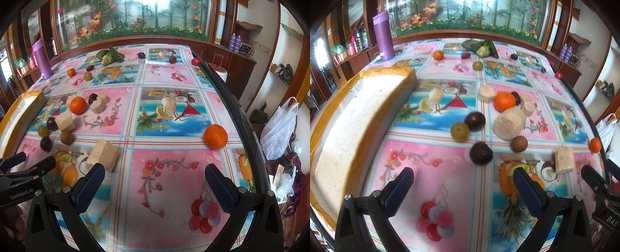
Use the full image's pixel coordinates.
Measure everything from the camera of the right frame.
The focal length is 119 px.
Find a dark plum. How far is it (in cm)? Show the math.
Position in the image: (481, 153)
Edge pixels: (472, 145), (488, 163)
Span in pixels = √((488 − 472)² + (163 − 145)²) = 24 px
Physical span ≈ 2.6 cm
Distance from the camera = focal length × physical span / span in pixels = 119 × 2.6 / 24 = 12.9 cm
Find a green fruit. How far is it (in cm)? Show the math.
Position in the image: (460, 131)
Edge pixels: (460, 121), (460, 141)
Span in pixels = 141 − 121 = 20 px
Physical span ≈ 2.3 cm
Distance from the camera = focal length × physical span / span in pixels = 119 × 2.3 / 20 = 13.7 cm
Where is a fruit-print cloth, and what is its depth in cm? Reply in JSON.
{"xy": [445, 164], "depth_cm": 13.1}
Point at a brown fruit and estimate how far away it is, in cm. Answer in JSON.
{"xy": [519, 144], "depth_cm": 13.0}
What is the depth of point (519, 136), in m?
0.13
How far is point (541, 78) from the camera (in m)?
0.28
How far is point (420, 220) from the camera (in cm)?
9.3
